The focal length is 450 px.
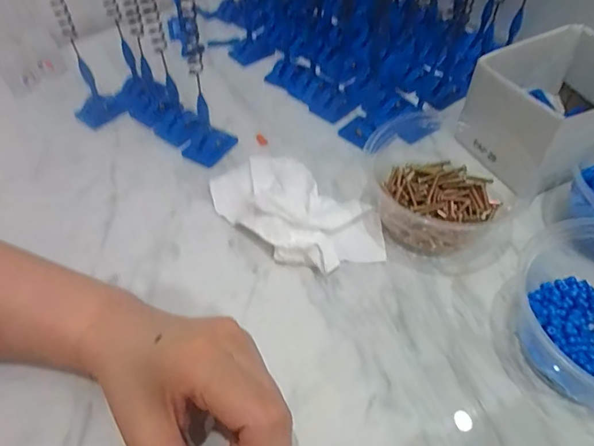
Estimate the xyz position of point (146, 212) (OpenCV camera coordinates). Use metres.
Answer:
(-0.122, -0.009, 0.369)

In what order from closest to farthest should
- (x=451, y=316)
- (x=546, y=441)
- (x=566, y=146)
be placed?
1. (x=546, y=441)
2. (x=451, y=316)
3. (x=566, y=146)

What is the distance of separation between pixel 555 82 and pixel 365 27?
210 millimetres

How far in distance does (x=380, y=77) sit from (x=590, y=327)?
300mm

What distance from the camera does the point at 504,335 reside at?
30.0 centimetres

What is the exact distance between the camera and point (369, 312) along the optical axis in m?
0.31

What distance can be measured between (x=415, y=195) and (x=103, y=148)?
0.924 feet

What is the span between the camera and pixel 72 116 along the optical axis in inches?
17.32

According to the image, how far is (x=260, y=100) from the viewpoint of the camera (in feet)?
1.52

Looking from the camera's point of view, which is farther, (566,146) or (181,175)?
(181,175)

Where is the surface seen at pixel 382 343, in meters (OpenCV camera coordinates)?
(0.057, 0.079, 0.300)

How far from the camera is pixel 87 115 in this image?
0.44 m

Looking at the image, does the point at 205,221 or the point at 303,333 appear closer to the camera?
the point at 303,333

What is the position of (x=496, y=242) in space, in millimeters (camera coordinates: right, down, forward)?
(152, 15, 346)

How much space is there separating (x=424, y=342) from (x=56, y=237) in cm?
29.0

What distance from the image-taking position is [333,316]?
0.31 meters

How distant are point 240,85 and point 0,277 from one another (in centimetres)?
29.9

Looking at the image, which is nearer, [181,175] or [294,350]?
[294,350]

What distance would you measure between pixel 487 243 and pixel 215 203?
0.21 meters

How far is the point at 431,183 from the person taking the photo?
35.9 centimetres

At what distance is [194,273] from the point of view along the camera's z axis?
332 millimetres

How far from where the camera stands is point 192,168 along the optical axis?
1.305 feet

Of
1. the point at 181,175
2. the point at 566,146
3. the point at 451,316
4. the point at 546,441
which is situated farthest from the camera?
the point at 181,175
